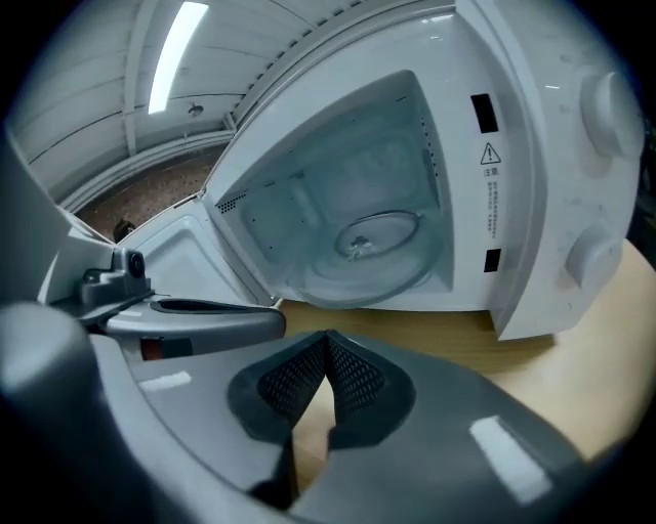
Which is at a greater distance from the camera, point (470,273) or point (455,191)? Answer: point (470,273)
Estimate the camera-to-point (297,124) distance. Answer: 9.7 cm
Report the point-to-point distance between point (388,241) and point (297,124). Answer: 21.5 cm
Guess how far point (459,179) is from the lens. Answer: 7.3 cm
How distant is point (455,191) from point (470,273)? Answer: 7.1 cm
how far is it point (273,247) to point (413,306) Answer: 27.0 cm
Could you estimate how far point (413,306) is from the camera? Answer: 15.2 cm
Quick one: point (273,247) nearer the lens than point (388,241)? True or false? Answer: false
